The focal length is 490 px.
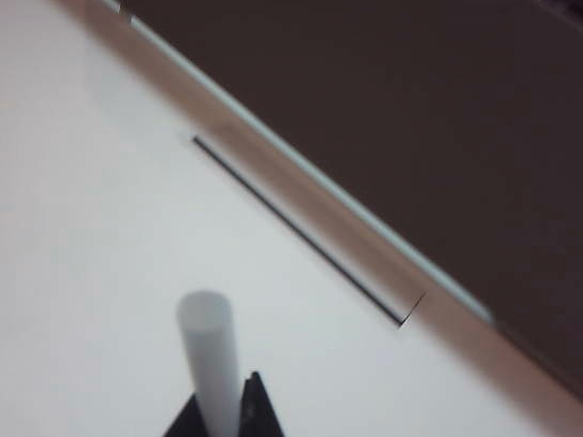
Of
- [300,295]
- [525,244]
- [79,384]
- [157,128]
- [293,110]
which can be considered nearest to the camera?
[79,384]

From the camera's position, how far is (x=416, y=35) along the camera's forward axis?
59.5 cm

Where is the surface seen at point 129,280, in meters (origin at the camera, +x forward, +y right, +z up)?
(0.458, -0.152, -0.058)

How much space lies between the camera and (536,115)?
0.555m

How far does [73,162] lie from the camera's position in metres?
0.539

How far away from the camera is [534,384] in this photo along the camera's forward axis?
623 mm

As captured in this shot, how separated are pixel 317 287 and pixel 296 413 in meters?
0.164

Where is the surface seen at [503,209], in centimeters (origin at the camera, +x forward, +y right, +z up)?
(61.2, 26.1, 1.1)

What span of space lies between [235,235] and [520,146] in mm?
348

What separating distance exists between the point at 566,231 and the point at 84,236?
53.1 cm

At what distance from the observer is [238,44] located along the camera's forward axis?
0.742 metres

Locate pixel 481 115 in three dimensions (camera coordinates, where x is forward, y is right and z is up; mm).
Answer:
(586, 226, 123)

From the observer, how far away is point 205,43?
77.9 centimetres

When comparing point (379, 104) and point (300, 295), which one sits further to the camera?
point (379, 104)

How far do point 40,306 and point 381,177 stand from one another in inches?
18.14

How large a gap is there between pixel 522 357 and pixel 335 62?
1.513 feet

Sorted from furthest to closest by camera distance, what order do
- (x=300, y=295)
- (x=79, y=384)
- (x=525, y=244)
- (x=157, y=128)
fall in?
1. (x=157, y=128)
2. (x=525, y=244)
3. (x=300, y=295)
4. (x=79, y=384)

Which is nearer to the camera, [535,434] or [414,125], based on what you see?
[535,434]

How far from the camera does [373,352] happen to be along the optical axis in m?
0.536

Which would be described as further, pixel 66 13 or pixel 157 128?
pixel 66 13

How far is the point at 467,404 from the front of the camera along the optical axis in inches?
21.45

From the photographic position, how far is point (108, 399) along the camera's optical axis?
373 mm

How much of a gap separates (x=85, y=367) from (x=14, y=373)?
1.92 inches
